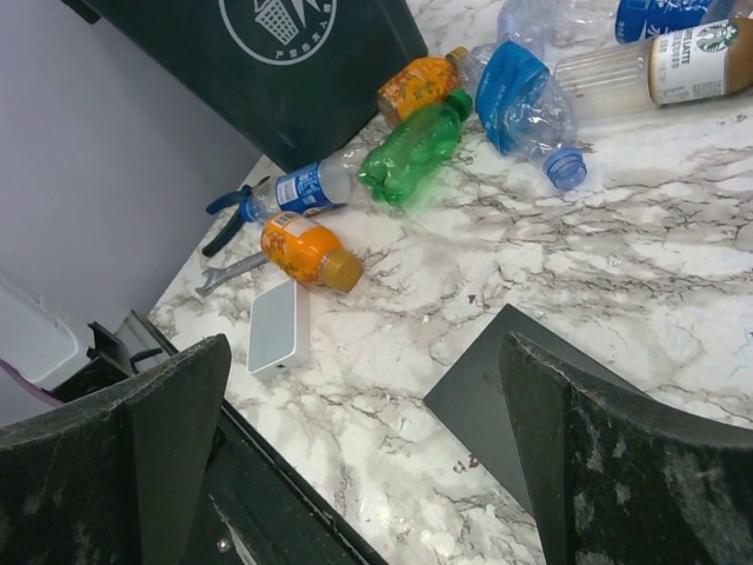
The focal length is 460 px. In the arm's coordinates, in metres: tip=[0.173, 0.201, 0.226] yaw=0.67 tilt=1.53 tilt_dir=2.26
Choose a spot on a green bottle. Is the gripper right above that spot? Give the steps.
Green bottle: at (425, 140)
Spot straight below the gripper: (553, 488)
Error right in the picture ≈ -0.035 m
Error up in the picture ≈ 0.330 m
Picture right, in the arm's axes = (cos(yaw), sin(yaw)) = (cos(0.67), sin(0.67)) = (0.784, 0.621)
Picture up, in the arm's axes = (-sin(yaw), cos(yaw)) = (-0.621, 0.784)
Move = error right · picture right + error up · picture up = -0.035 · (0.784, 0.621) + 0.330 · (-0.621, 0.784) = (-0.232, 0.237) m
Target = tip + move = (0.173, 0.201) + (-0.232, 0.237) = (-0.059, 0.438) m
Distance to move = √((-0.232)² + 0.237²) = 0.332 m
Lined up (within 0.02 m)? 0.332 ≥ 0.02, so no
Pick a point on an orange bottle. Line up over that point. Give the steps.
Orange bottle: at (297, 244)
Spot straight below the gripper: (553, 488)
Error right in the picture ≈ -0.188 m
Error up in the picture ≈ 0.255 m
Picture right, in the arm's axes = (cos(yaw), sin(yaw)) = (cos(0.67), sin(0.67)) = (0.784, 0.621)
Picture up, in the arm's axes = (-sin(yaw), cos(yaw)) = (-0.621, 0.784)
Move = error right · picture right + error up · picture up = -0.188 · (0.784, 0.621) + 0.255 · (-0.621, 0.784) = (-0.306, 0.083) m
Target = tip + move = (0.173, 0.201) + (-0.306, 0.083) = (-0.133, 0.284) m
Distance to move = √((-0.306)² + 0.083²) = 0.317 m
Lined up already (within 0.02 m)? 0.317 ≥ 0.02, so no
